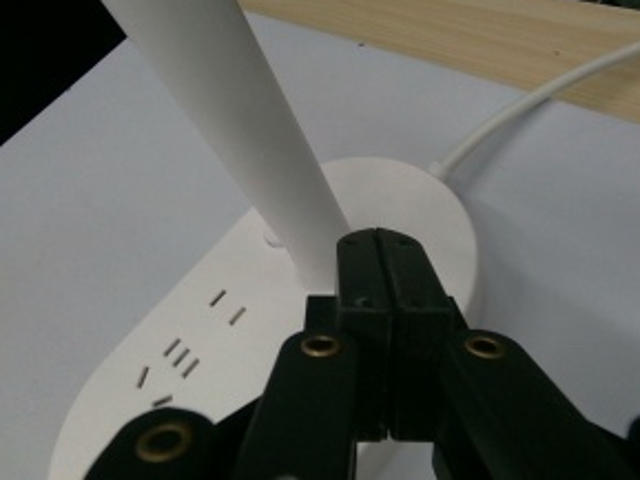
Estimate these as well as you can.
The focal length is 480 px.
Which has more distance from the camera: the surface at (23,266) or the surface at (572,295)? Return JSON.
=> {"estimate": "surface at (23,266)"}
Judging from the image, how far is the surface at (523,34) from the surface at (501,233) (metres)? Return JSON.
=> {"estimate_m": 0.152}
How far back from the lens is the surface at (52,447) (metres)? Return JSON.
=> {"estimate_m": 0.208}
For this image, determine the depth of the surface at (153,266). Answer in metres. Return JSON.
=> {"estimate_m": 0.246}
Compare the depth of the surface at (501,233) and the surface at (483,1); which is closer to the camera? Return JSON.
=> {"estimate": "surface at (501,233)"}
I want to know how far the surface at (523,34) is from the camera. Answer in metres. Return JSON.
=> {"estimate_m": 0.277}
